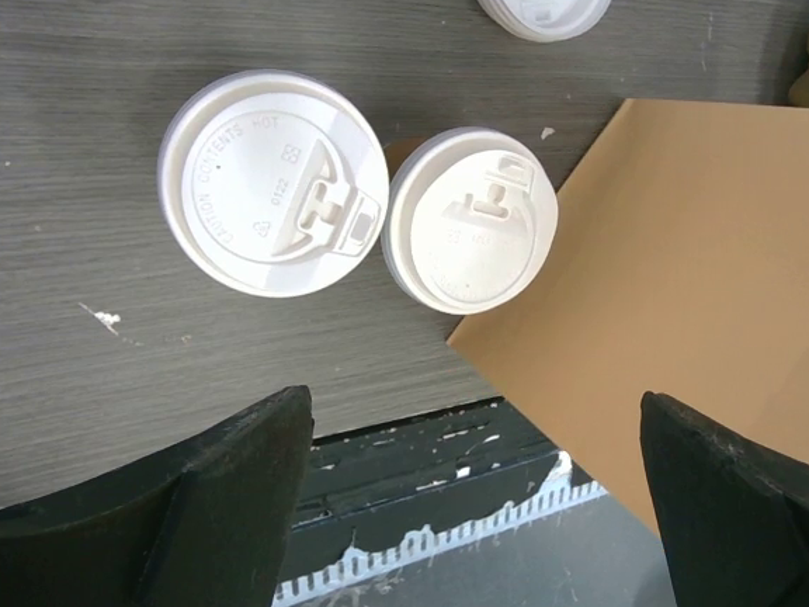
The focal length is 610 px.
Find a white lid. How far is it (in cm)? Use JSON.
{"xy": [271, 159], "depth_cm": 23.0}
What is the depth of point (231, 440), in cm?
10.6
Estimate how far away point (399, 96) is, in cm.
34.3
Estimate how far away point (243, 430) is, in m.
0.112
